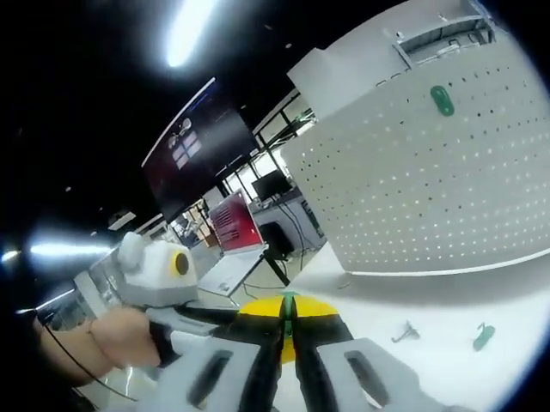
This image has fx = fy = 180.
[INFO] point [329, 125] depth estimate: 11 inches
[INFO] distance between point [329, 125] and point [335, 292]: 15 inches
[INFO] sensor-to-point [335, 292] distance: 17 inches
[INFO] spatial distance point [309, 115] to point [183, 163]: 138 inches
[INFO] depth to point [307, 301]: 4 inches
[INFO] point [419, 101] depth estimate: 7 inches
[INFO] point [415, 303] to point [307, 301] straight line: 12 inches
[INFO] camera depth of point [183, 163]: 25 inches
